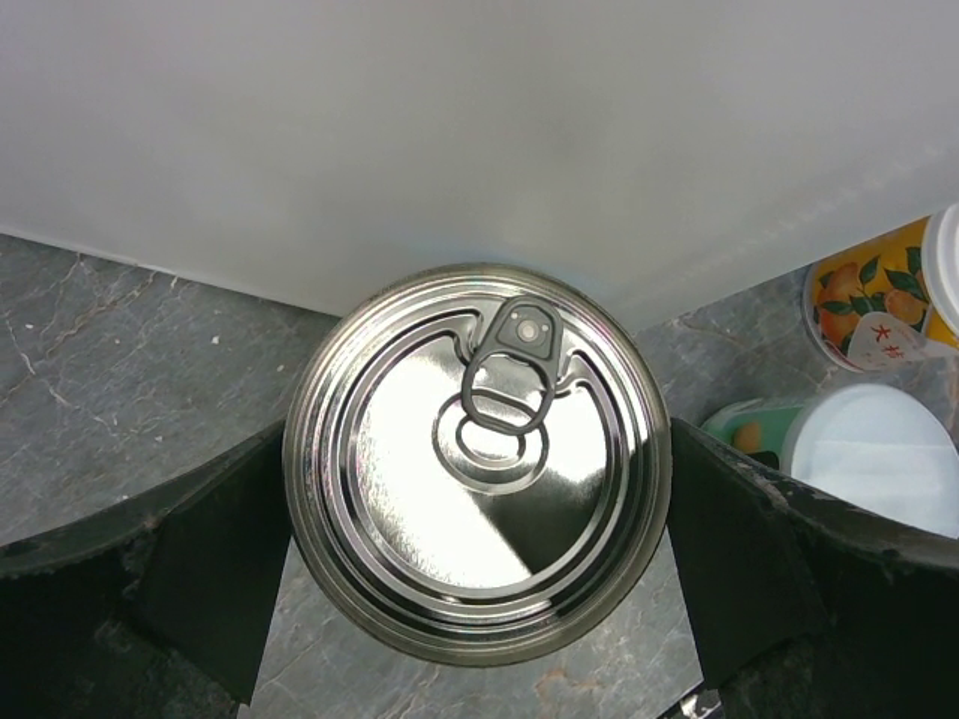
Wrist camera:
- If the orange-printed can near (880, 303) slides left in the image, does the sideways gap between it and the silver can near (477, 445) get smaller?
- Yes
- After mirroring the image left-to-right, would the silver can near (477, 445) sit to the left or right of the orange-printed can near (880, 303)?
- Right
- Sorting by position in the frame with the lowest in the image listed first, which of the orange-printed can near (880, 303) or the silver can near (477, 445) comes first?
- The silver can
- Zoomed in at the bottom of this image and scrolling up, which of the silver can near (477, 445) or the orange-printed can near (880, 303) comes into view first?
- The silver can
